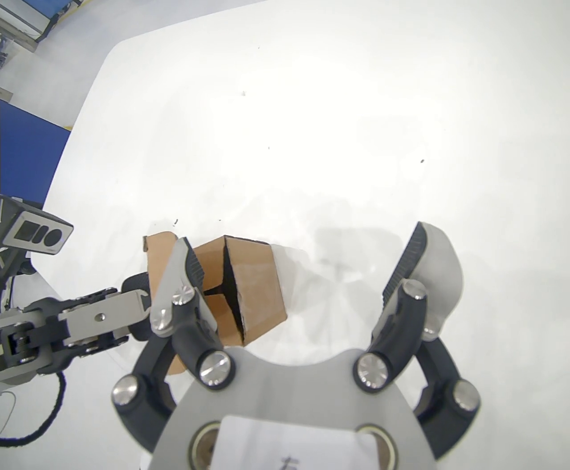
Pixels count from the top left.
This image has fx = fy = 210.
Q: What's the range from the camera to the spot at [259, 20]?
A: about 32.7 cm
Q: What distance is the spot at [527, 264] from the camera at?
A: about 16.0 cm
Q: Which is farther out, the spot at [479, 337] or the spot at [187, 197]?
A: the spot at [187, 197]
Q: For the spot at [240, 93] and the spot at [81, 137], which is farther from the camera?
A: the spot at [81, 137]
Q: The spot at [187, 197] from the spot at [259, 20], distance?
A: about 30.9 cm
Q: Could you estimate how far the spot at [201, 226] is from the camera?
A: about 28.4 cm
